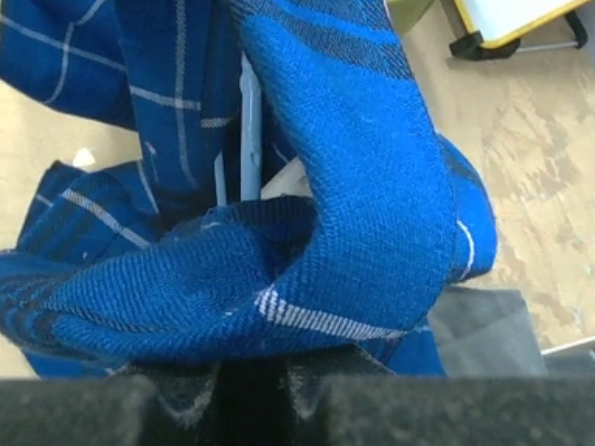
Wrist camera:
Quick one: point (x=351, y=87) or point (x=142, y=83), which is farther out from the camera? Point (x=142, y=83) is deeper.
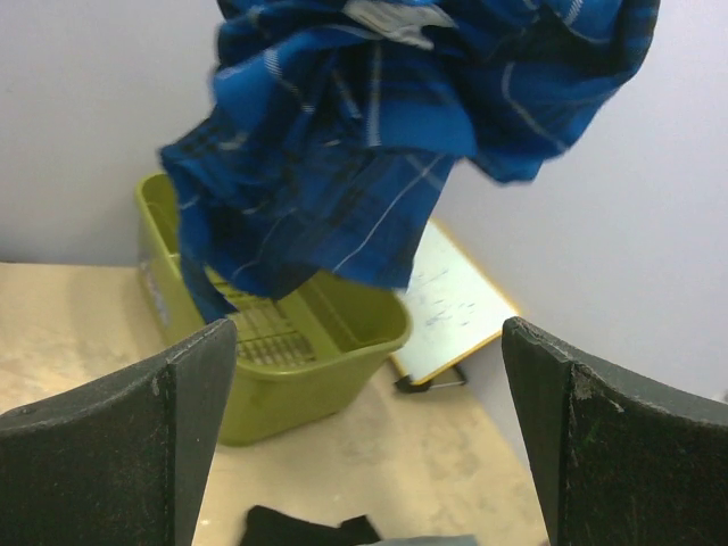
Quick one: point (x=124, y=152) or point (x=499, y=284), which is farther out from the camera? Point (x=499, y=284) is deeper.
